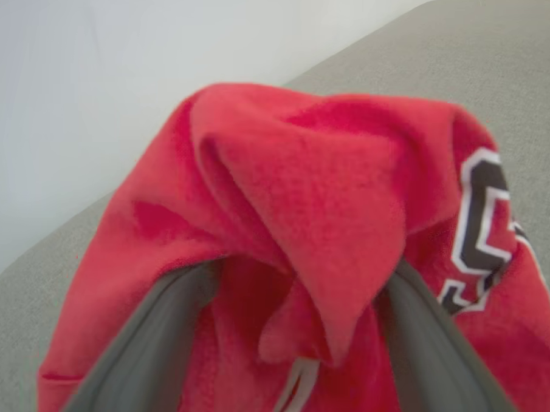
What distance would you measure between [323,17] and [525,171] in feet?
1.249

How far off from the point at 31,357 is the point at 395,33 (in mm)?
583

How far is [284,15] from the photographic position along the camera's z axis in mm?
413

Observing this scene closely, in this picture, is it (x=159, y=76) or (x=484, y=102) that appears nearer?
(x=484, y=102)

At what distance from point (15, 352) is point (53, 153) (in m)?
0.201

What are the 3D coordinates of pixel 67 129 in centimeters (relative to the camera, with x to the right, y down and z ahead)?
(-21.6, -8.0, 30.7)

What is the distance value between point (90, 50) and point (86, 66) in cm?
1.6

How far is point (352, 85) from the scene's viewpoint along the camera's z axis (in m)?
0.364

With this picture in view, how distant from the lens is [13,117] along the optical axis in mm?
272

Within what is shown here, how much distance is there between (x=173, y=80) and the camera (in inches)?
14.04

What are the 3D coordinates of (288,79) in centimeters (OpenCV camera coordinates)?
(2.3, -20.0, 46.9)

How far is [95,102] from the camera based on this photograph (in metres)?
0.314

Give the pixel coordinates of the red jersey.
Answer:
[309,186]

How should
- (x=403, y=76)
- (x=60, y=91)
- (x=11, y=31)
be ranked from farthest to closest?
(x=403, y=76)
(x=60, y=91)
(x=11, y=31)

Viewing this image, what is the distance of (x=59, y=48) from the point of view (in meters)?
0.271

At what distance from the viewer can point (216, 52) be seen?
37.4 cm

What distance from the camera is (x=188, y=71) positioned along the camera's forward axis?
36.3cm

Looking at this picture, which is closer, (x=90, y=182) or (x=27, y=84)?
(x=27, y=84)
